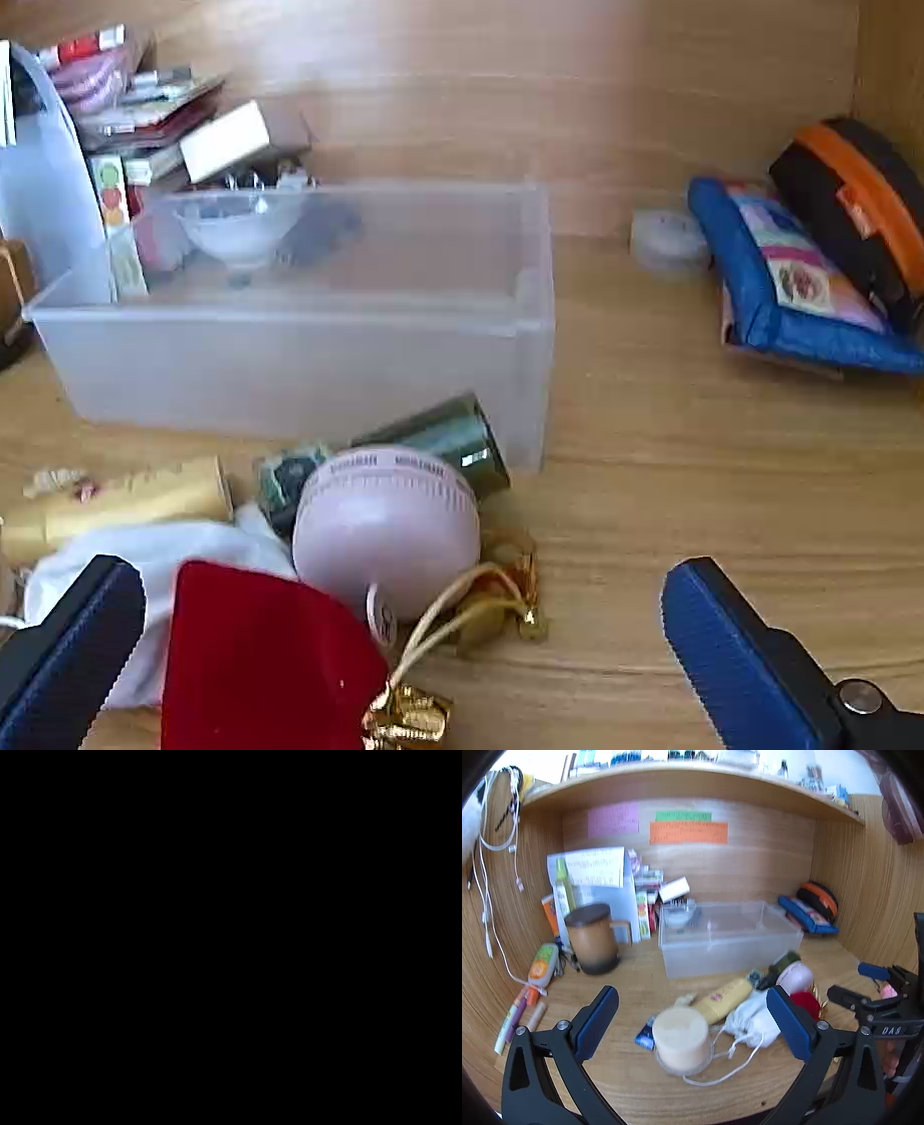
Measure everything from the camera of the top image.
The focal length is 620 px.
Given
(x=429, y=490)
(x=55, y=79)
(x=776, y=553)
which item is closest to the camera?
(x=429, y=490)

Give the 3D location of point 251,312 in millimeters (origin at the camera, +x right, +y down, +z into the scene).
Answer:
(-85, -25, 240)

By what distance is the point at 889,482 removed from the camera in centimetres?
26.0

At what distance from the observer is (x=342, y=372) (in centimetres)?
25.3

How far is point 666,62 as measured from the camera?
39.2cm

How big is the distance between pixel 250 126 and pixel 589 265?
0.859 feet

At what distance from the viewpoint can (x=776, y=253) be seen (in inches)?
12.45

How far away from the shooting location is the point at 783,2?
1.135 ft

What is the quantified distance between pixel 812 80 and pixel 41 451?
0.567 meters

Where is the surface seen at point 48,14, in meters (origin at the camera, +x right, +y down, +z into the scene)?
(-0.361, -0.333, 0.394)

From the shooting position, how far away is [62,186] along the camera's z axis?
36.4cm

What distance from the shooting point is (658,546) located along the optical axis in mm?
238

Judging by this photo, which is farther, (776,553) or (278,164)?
(278,164)

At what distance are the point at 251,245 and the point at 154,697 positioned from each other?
12.34 inches

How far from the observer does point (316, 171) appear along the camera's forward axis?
0.474 metres

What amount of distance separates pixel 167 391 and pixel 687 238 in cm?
35.3

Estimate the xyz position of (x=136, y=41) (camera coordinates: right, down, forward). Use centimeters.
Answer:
(-24.3, -26.3, 38.0)

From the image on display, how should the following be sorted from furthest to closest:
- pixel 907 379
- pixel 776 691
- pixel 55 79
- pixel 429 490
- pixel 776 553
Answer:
pixel 55 79 → pixel 907 379 → pixel 776 553 → pixel 429 490 → pixel 776 691

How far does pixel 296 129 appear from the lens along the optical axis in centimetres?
43.5

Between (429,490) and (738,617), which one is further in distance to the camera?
(429,490)

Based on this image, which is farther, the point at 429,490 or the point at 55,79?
the point at 55,79

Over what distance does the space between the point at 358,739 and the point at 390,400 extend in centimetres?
14.4

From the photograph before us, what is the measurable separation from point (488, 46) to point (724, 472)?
33.0cm
